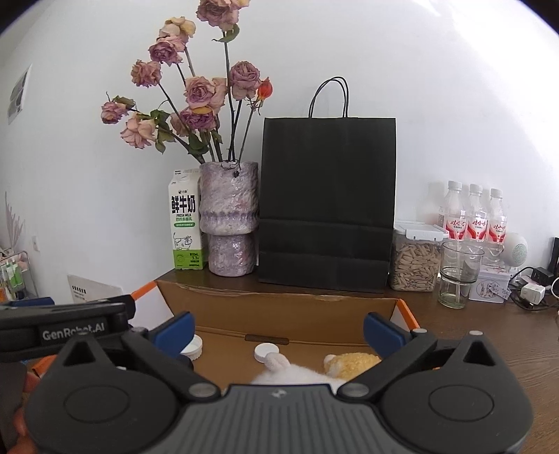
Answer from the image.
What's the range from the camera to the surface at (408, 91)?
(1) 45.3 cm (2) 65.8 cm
1

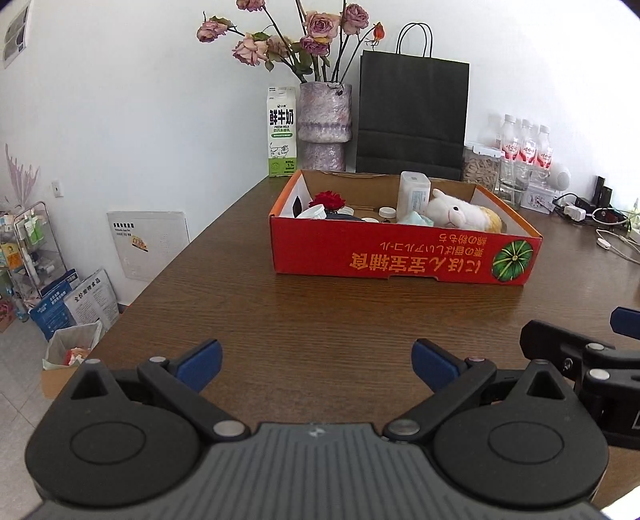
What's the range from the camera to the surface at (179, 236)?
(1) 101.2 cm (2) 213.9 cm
1

